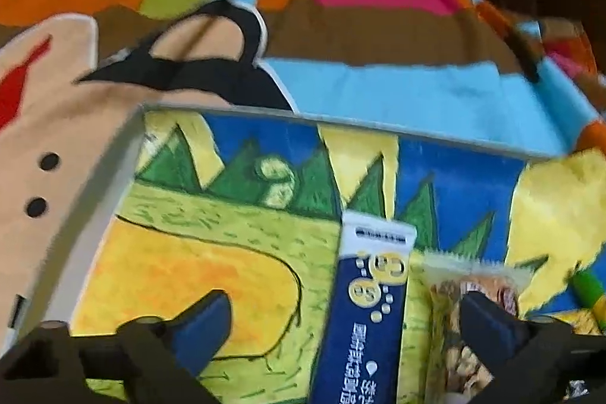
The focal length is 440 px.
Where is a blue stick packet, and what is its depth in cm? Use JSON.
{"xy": [357, 364], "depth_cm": 19.3}
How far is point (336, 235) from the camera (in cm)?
26.3
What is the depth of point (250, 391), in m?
0.185
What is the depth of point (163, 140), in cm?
27.9
